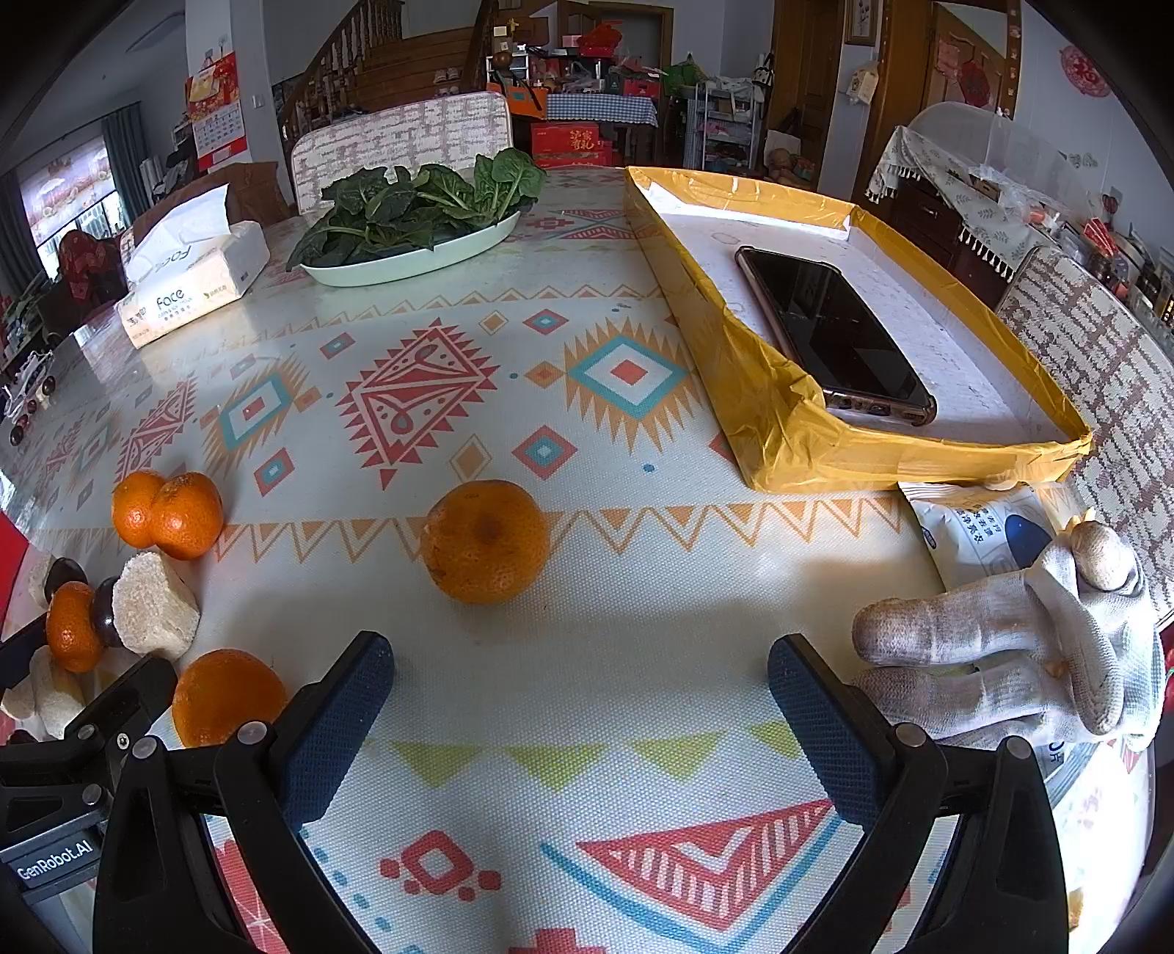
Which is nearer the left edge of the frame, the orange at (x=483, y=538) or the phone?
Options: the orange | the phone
the orange
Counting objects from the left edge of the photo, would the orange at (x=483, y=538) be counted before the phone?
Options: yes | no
yes
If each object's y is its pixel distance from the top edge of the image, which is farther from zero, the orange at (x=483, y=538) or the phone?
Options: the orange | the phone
the orange
